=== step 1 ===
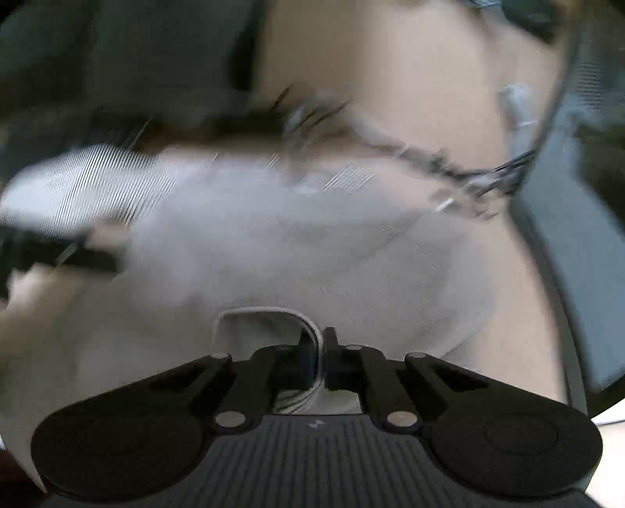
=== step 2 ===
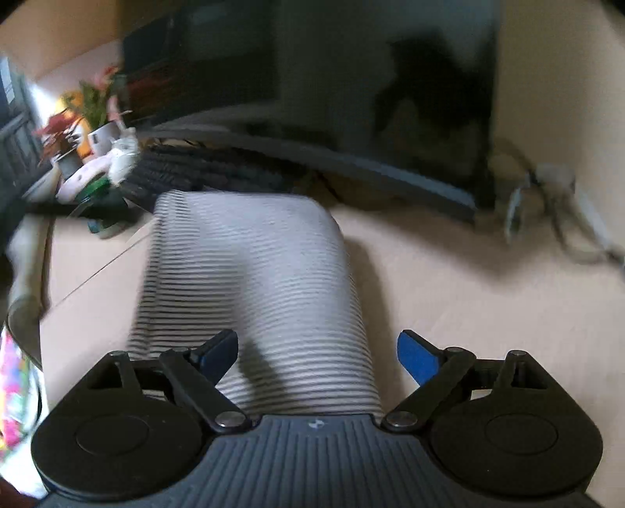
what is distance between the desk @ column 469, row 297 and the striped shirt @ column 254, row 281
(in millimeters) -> 166 millimetres
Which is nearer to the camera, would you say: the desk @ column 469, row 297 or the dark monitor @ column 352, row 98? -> the dark monitor
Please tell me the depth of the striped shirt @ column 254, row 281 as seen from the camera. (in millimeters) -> 173 millimetres
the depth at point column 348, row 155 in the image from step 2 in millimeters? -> 196 millimetres
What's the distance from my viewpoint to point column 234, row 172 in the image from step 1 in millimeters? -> 292 millimetres
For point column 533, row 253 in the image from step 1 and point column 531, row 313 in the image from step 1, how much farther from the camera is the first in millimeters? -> 56 millimetres
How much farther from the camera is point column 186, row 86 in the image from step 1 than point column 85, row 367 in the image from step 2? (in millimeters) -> 40 millimetres
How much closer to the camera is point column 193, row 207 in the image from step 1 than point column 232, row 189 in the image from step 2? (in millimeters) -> 50 millimetres
